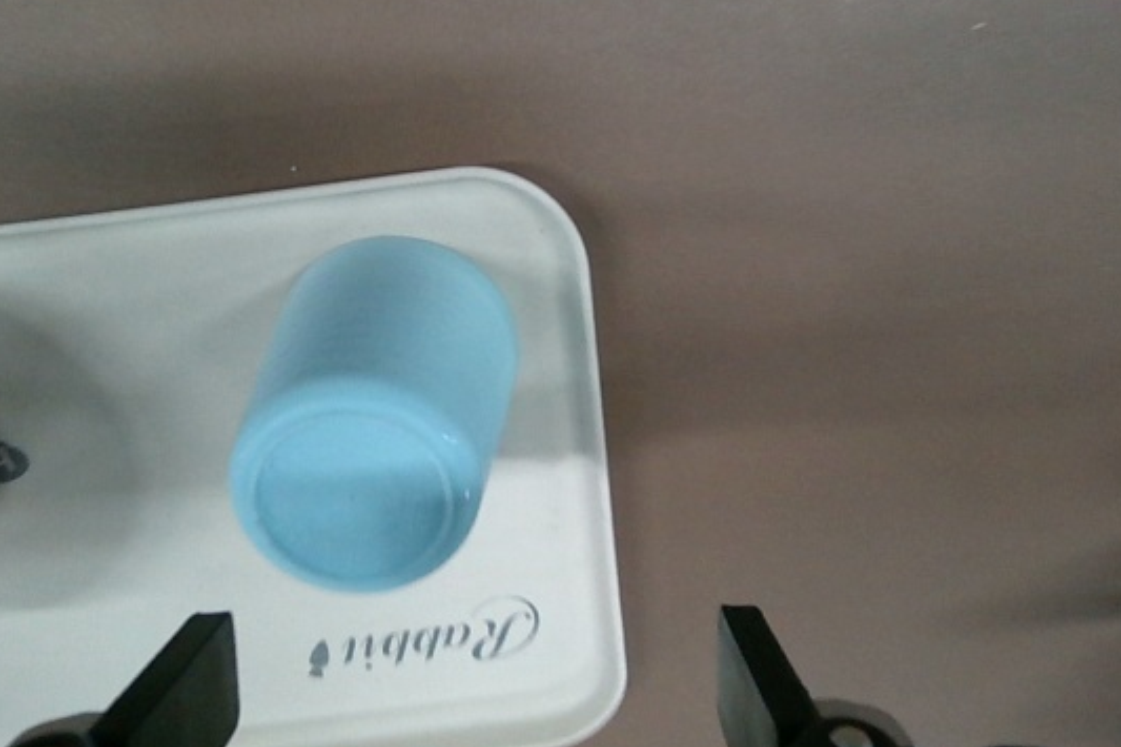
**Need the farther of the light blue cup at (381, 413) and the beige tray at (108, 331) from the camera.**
The farther one is the beige tray.

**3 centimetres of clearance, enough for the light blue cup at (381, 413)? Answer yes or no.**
no

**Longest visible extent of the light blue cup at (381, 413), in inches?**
My estimate is 3.9 inches.

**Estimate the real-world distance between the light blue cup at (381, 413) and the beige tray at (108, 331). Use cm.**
The distance is about 12.5 centimetres.

